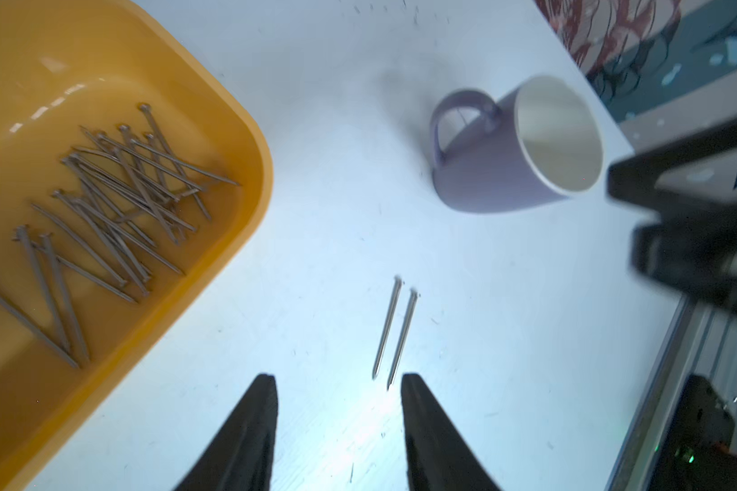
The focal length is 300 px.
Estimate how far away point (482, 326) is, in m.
0.276
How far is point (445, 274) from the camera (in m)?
0.273
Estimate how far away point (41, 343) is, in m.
0.172
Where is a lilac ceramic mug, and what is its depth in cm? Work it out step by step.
Position in the image: (523, 158)
Edge pixels: (505, 95), (526, 207)
Apparent size = sqrt((526 - 505)**2 + (207 - 95)**2) = 114 px
Real size ~ 7.3 cm
Depth = focal length * real size / apparent size = 300 * 7.3 / 114 = 19.2 cm
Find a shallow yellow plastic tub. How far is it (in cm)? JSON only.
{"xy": [42, 57], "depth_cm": 17.3}
